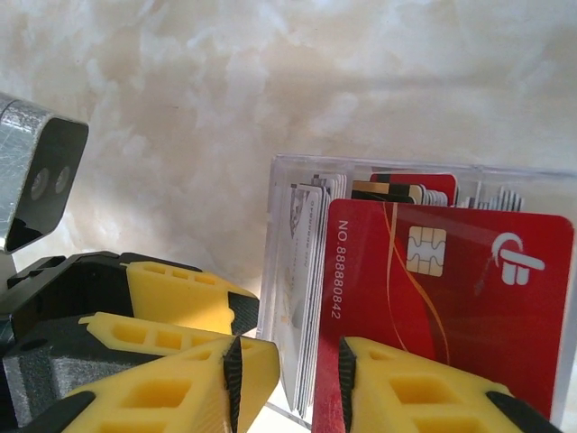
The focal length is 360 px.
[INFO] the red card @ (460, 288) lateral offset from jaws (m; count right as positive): +0.039
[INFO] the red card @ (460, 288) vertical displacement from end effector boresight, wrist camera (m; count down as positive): -0.022
